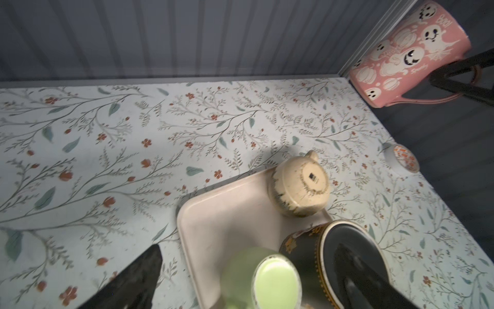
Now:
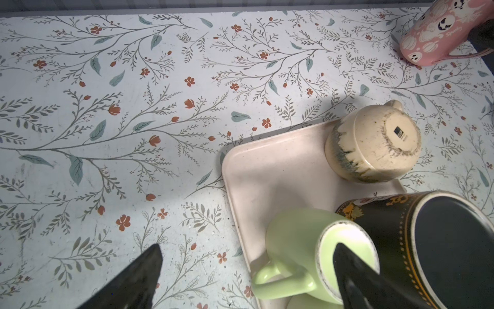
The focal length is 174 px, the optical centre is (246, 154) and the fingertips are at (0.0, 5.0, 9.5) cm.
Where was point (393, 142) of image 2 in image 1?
[309, 185]
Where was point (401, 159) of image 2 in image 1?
[316, 197]
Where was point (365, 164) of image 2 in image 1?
[293, 204]
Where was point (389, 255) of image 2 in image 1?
[311, 277]
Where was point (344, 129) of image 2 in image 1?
[277, 176]
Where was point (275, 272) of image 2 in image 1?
out of view
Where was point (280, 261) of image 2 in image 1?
[231, 303]
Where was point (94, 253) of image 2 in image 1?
out of view
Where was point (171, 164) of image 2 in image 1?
[125, 224]
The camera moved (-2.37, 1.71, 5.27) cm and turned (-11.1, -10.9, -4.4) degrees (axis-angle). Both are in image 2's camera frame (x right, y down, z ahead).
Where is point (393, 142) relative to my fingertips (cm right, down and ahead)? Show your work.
In image 1: (309, 185)
Lens distortion: small
Without the rotation = (309, 185) rotated by (11.1, 10.9, 4.4) degrees = (347, 159)
Disparity in x = 347 - 393 = -46 px
Pixels from centre = 347 - 246 = 101 px
Depth = (focal length * move right - pixels from centre * move ahead) / disparity = (174 * (-2.37) - 101 * 5.27) / (-46) = (-412.38 - 532.27) / (-46) = -944.65 / (-46) = 20.5 cm
Right of the camera = (x - centre x) * depth / focal length = (393 - 246) * 20.5 / 174 = 17.3 cm
Down from the camera = (y - centre y) * depth / focal length = (142 - 154) * 20.5 / 174 = -1.4 cm
Offset = (right, down, depth) - fingertips = (17.3, -1.4, 20.5) - (0.0, 5.0, 9.5) = (17.3, -6.4, 11.0) cm
If I closed now, would that point be between the fingertips? no
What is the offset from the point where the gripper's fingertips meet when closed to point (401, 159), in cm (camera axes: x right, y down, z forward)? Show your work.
In image 1: (316, 197)
Lens distortion: small
Without the rotation = (316, 197) rotated by (11.1, 10.9, 4.4) degrees = (352, 172)
Disparity in x = 352 - 401 = -49 px
Pixels from centre = 352 - 246 = 106 px
Depth = (focal length * move right - pixels from centre * move ahead) / disparity = (174 * (-2.37) - 106 * 5.27) / (-49) = (-412.38 - 558.62) / (-49) = -971 / (-49) = 19.8 cm
Right of the camera = (x - centre x) * depth / focal length = (401 - 246) * 19.8 / 174 = 17.6 cm
Down from the camera = (y - centre y) * depth / focal length = (159 - 154) * 19.8 / 174 = 0.6 cm
Offset = (right, down, depth) - fingertips = (17.6, 0.6, 19.8) - (0.0, 5.0, 9.5) = (17.6, -4.4, 10.3) cm
If I closed now, would that point be between the fingertips? no
